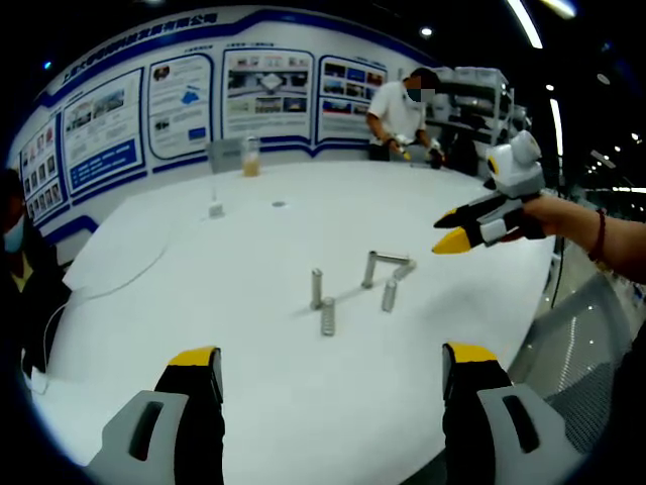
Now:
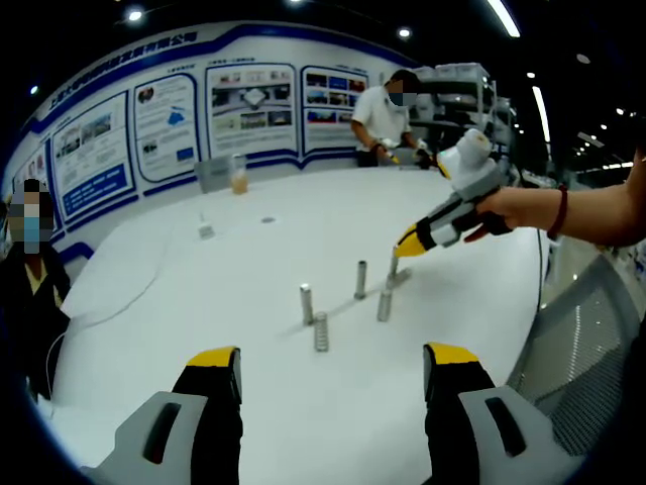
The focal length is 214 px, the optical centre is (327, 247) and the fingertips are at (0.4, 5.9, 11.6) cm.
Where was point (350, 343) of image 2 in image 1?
[355, 329]
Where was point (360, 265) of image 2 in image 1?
[371, 254]
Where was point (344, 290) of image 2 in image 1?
[352, 277]
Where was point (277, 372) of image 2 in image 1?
[281, 353]
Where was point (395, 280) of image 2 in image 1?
[401, 272]
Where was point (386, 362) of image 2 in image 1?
[388, 351]
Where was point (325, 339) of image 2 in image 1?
[332, 324]
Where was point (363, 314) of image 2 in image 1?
[369, 303]
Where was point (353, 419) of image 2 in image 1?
[355, 404]
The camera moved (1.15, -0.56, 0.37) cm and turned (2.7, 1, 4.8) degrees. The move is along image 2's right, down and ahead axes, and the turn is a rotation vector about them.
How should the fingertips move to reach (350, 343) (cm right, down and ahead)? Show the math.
Same point in image 1: (355, 329)
Lens distortion: small
With the camera's turn undone = (355, 329) rotated by (-2.7, -1, -4.8) degrees = (359, 338)
Shift in x = 359 − 350 = 9 px, too small to triangulate
Depth ≈ 23.0 cm
Right of the camera ≈ 2.7 cm
Down from the camera ≈ 11.1 cm
From the fingertips = (right, down, depth) − fingertips = (2.7, 11.1, 23.0) − (0.4, 5.9, 11.6) = (2.3, 5.2, 11.4) cm
Would the fingertips close on that exact spot? no
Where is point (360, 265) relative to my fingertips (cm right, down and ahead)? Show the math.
Same point in image 1: (371, 254)
Lens distortion: small
With the camera's turn undone = (371, 254) rotated by (-2.7, -1, -4.8) degrees = (368, 261)
Shift in x = 368 − 360 = 8 px, too small to triangulate
Depth ≈ 27.0 cm
Right of the camera = (x − centre x) × depth ÷ focal length = (360 − 327) × 27.0 ÷ 214 = 4.2 cm
Down from the camera = (y − centre y) × depth ÷ focal length = (265 − 247) × 27.0 ÷ 214 = 2.3 cm
From the fingertips = (right, down, depth) − fingertips = (4.2, 2.3, 27.0) − (0.4, 5.9, 11.6) = (3.8, -3.6, 15.4) cm
Would the fingertips close on that exact spot? no
